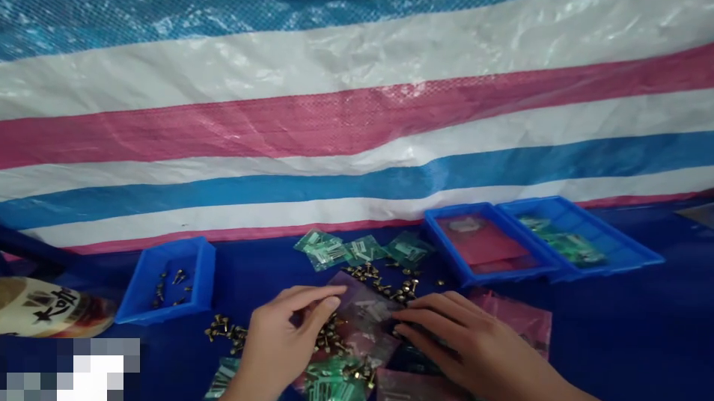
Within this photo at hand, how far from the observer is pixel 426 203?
385 millimetres

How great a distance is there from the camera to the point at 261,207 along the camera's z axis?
381mm

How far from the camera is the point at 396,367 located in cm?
22.1

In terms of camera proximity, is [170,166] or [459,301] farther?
[170,166]

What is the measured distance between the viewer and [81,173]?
0.28 metres

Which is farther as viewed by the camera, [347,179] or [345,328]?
[347,179]

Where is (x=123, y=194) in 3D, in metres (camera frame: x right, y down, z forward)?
(-0.366, -0.015, 0.329)

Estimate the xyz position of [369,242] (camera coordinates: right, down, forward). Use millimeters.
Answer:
(19, 89, 372)

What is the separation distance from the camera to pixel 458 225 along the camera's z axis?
36.6 centimetres

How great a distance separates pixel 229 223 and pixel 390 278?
0.975ft

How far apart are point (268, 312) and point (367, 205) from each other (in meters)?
0.25

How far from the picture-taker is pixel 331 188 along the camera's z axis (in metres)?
0.36

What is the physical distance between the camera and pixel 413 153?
0.30 m

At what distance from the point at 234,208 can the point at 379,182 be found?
24.7cm

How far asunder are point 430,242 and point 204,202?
370mm

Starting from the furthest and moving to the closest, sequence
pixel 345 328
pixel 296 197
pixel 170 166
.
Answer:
pixel 296 197 → pixel 170 166 → pixel 345 328

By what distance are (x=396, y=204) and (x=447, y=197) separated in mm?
82

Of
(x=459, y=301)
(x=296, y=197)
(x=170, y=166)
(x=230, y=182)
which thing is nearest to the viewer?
(x=459, y=301)

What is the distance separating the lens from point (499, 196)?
40.1cm

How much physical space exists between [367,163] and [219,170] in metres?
0.19

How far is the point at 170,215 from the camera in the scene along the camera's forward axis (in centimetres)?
37.9

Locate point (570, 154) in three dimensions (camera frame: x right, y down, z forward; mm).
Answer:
(272, -74, 358)

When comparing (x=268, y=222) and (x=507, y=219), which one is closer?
(x=507, y=219)
